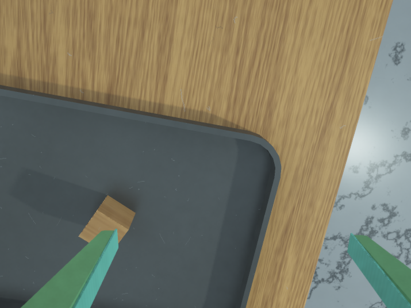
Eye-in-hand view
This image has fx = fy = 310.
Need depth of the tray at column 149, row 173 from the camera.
Roughly 25.2cm.
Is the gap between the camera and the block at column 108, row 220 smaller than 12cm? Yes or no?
No.
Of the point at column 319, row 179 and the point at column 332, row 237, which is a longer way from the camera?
The point at column 332, row 237.
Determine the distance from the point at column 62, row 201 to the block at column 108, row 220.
Roughly 5.4cm.
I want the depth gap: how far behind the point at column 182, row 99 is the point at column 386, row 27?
Roughly 86.6cm.
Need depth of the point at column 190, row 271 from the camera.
Roughly 27.8cm.
